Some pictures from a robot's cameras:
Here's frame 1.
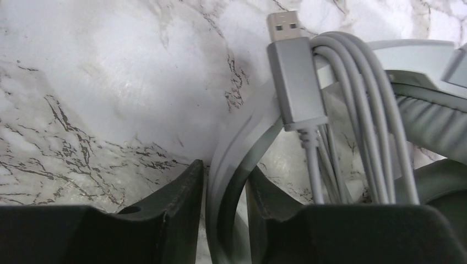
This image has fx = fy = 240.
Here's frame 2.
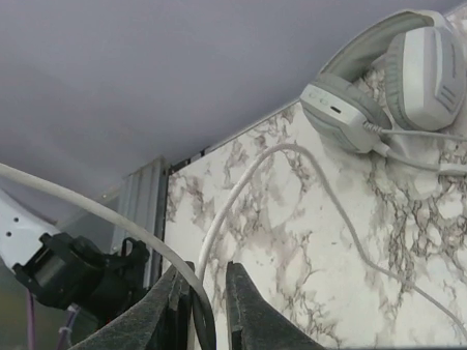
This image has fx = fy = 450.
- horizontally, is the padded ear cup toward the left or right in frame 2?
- Right
